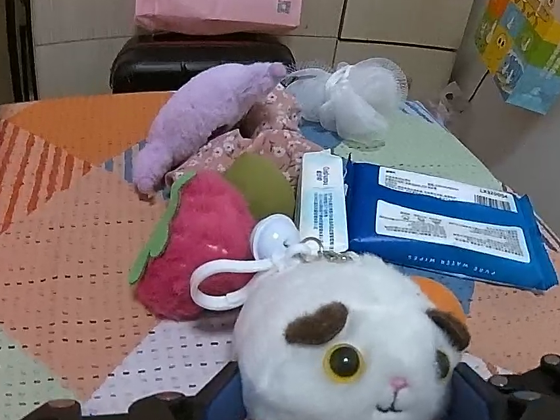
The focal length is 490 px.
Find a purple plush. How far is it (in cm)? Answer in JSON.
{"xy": [219, 97], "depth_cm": 26.1}
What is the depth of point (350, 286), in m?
0.14
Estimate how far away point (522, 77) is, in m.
0.81
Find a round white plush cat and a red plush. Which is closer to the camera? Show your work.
Round white plush cat: at (346, 355), depth ≈ 12.8 cm
Red plush: at (211, 225), depth ≈ 19.0 cm
Depths: 12.8 < 19.0
Answer: round white plush cat
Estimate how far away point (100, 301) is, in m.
0.21
